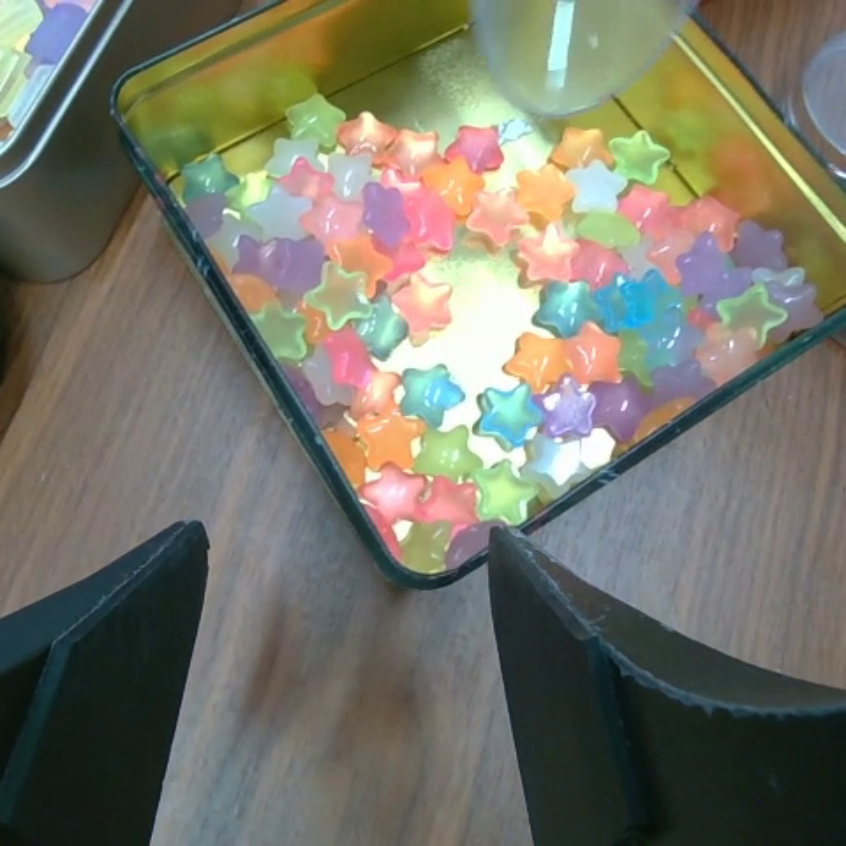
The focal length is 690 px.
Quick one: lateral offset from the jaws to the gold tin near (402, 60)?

1.6 centimeters right

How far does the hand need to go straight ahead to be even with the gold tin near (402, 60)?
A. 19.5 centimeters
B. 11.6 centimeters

A.

